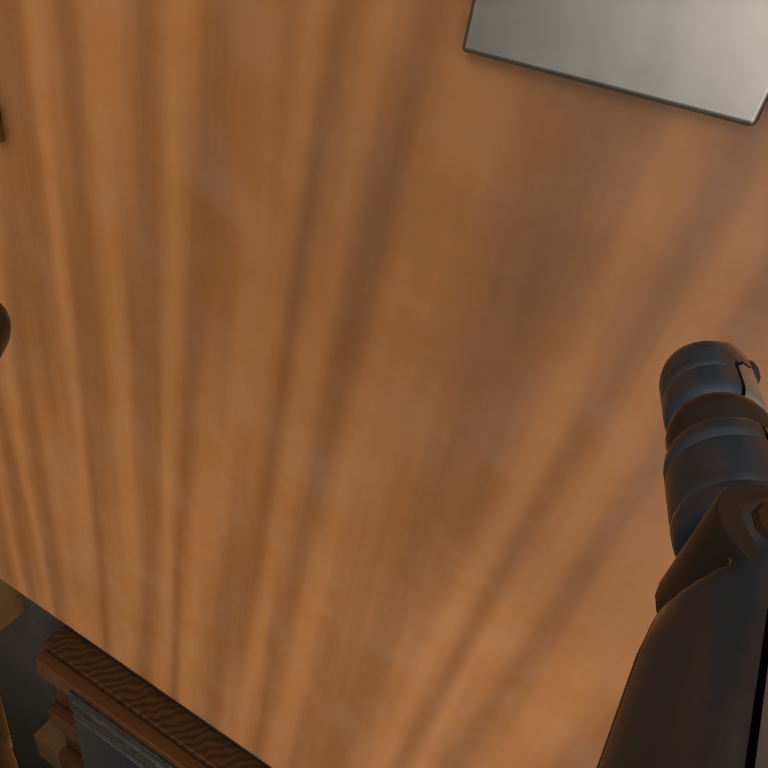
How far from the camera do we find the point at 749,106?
0.628 feet

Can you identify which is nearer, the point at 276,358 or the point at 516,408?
the point at 516,408

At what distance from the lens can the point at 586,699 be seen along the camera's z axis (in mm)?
350

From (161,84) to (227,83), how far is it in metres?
0.040

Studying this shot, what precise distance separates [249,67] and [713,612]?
276mm

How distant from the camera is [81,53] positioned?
31.1 cm

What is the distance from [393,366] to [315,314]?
0.048 m

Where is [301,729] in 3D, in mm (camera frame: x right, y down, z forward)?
(-68, 286, 521)

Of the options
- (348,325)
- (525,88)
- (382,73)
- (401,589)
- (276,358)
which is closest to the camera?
(525,88)

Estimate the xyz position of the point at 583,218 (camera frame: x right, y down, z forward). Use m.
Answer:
(0.075, -0.062, 0.236)

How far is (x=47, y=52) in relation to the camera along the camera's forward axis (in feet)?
1.054

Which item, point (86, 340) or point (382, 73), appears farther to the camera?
point (86, 340)

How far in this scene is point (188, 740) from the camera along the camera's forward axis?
264.2 centimetres

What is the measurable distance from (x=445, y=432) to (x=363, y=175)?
127 mm

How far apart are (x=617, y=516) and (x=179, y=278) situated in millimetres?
258

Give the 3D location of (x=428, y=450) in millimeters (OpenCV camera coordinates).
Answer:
(23, 34, 322)

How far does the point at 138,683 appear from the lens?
2796 millimetres

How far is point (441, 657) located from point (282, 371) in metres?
0.205

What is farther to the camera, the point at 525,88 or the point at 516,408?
the point at 516,408

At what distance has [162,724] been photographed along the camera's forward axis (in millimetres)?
2675

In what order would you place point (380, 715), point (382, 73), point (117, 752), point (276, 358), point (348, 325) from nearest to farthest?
1. point (382, 73)
2. point (348, 325)
3. point (276, 358)
4. point (380, 715)
5. point (117, 752)

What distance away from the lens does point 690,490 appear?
96mm

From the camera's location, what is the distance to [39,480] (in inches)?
21.20
